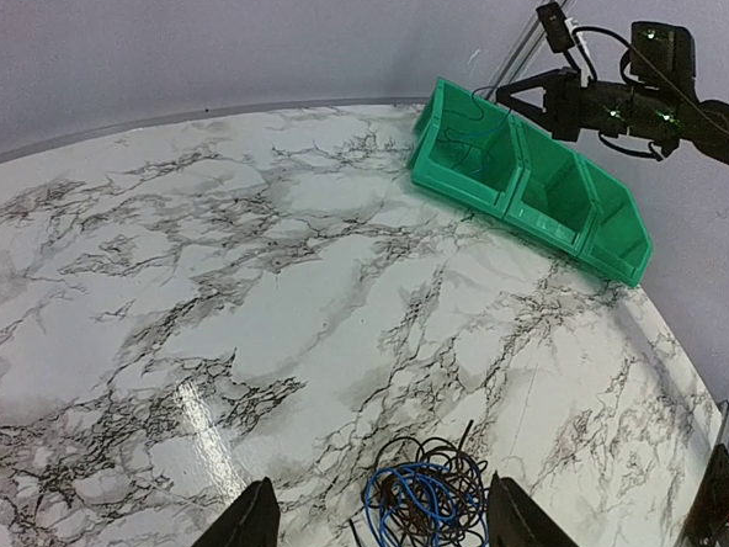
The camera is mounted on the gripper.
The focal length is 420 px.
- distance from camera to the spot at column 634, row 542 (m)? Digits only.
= 0.304
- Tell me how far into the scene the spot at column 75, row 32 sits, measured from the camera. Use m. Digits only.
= 0.281
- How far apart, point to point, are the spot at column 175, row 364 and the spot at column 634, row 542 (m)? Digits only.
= 0.469
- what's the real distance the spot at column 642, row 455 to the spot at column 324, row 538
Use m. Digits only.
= 0.375
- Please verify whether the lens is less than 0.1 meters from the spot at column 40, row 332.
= no
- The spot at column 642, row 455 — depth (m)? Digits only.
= 0.374
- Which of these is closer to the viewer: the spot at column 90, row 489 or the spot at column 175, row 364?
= spot at column 90, row 489
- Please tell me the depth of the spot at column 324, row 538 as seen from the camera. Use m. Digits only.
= 0.240
